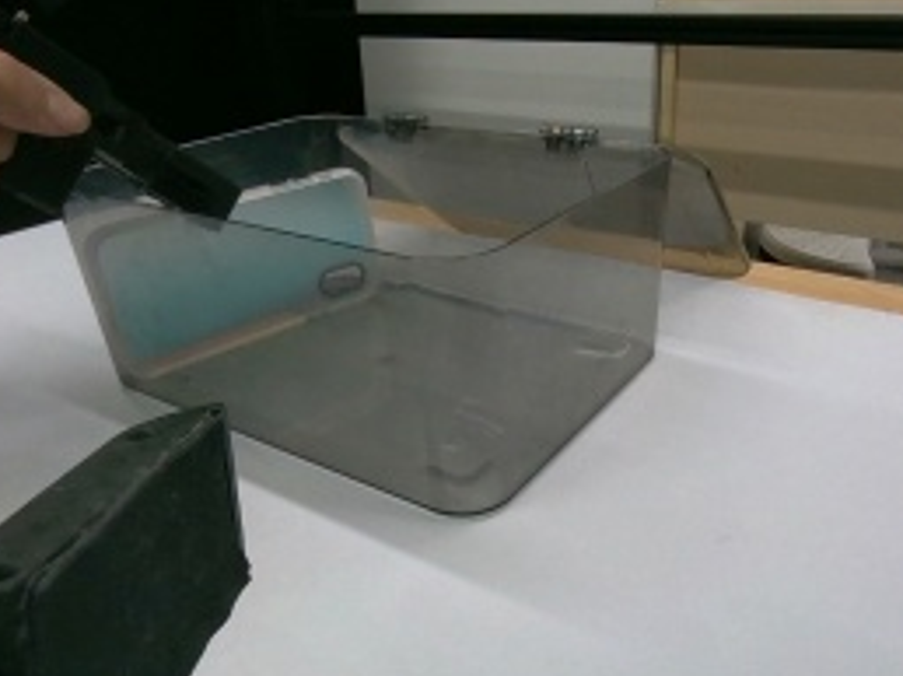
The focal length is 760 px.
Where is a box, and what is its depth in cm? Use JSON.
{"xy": [404, 316], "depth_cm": 23.7}
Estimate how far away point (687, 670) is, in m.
0.211
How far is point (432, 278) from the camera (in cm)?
22.6
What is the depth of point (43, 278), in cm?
49.5
